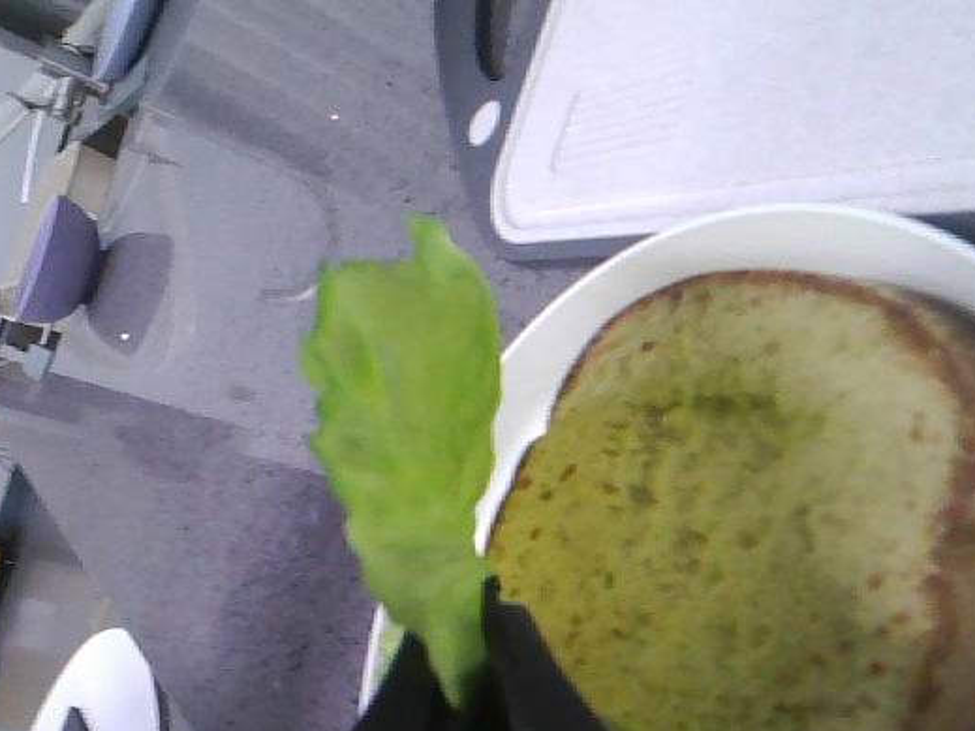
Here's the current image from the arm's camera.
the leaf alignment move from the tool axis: left by 9 mm and up by 36 mm
